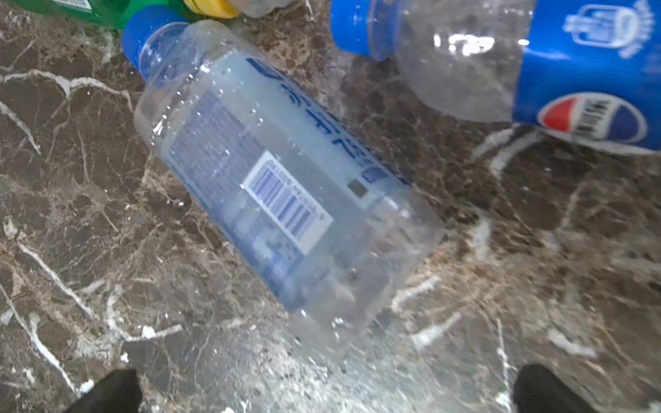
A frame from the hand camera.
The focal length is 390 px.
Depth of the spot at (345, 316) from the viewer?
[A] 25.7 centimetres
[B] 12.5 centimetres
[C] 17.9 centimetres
[B]
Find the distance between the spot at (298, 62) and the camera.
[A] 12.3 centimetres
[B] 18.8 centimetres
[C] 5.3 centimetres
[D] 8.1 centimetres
[B]
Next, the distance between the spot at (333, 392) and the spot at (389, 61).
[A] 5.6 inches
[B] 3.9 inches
[A]
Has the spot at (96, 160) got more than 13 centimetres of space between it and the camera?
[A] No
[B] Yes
[B]
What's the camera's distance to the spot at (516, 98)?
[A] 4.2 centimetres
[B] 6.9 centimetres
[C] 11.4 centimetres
[C]
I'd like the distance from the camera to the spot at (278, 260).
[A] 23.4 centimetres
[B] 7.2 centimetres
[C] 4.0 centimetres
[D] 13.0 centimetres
[D]
